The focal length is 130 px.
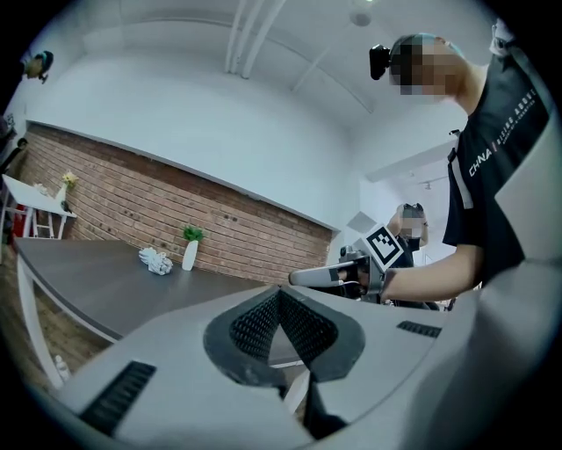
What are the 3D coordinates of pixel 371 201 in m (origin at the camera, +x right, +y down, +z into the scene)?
(1.086, -0.256, 1.399)

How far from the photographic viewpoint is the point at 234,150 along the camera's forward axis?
3.223ft

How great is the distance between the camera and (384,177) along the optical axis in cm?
135.8

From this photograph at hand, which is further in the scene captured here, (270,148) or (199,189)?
(270,148)

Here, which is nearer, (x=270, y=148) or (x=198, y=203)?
(x=198, y=203)

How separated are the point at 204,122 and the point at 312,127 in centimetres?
125.6

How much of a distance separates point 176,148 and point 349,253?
1.24 metres

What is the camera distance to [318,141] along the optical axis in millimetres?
1459

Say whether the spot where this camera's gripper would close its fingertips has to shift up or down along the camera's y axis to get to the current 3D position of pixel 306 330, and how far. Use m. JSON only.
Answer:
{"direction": "down", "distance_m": 0.018}

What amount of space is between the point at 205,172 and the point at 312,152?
3.706 feet

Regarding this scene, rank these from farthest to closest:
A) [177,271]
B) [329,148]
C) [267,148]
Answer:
[329,148], [267,148], [177,271]

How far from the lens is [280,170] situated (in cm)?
115.8

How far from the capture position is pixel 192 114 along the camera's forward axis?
0.84 meters

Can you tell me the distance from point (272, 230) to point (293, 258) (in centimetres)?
35.2

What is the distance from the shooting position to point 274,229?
47.67 inches

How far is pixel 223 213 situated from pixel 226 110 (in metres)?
0.99

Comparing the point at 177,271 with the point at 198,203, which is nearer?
the point at 177,271

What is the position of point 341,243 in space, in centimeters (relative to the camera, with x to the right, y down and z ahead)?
(66.6, 22.0, 137.1)

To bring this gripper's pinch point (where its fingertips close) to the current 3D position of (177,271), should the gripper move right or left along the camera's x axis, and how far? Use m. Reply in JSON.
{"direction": "left", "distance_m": 0.640}

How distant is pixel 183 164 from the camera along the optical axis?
2.615 feet

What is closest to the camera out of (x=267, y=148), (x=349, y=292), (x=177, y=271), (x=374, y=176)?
(x=349, y=292)

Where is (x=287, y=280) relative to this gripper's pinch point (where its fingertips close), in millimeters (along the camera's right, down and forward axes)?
(60, 504, 1101)

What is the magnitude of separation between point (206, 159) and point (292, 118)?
1.13 meters

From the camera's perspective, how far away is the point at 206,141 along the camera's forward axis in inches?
34.93

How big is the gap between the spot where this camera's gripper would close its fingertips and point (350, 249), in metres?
0.17

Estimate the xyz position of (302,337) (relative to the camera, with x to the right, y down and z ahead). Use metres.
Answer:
(0.015, 0.080, 0.074)

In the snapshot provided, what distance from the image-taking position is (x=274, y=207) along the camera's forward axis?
1235 mm
